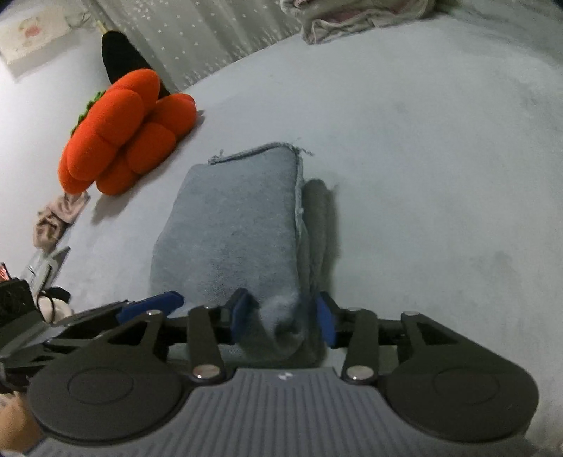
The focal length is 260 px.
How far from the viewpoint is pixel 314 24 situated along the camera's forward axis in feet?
2.01

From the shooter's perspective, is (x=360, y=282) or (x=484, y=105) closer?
(x=360, y=282)

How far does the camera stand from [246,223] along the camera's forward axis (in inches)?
5.85

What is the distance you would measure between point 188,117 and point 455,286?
1.873 ft

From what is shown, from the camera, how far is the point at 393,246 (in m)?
0.16

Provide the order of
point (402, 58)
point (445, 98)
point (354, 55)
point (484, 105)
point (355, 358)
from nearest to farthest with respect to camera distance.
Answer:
1. point (355, 358)
2. point (484, 105)
3. point (445, 98)
4. point (402, 58)
5. point (354, 55)

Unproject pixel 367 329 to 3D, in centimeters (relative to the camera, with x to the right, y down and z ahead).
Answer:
(2.7, 3.2, 7.7)

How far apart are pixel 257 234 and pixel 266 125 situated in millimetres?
275

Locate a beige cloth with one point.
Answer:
(56, 218)

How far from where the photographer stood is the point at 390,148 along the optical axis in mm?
221

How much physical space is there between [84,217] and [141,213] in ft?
1.36

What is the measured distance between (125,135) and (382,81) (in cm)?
46.9

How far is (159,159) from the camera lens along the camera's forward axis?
481mm

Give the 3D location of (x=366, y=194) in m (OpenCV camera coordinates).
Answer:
(0.066, -0.030, 0.201)

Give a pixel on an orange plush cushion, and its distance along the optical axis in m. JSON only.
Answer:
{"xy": [123, 129], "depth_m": 0.409}

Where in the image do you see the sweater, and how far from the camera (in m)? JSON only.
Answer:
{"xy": [239, 225], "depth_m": 0.149}

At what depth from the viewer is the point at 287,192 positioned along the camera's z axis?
15.5cm

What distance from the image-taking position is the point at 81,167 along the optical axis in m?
0.39

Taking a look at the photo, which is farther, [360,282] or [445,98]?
[445,98]

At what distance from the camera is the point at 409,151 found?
0.21 metres
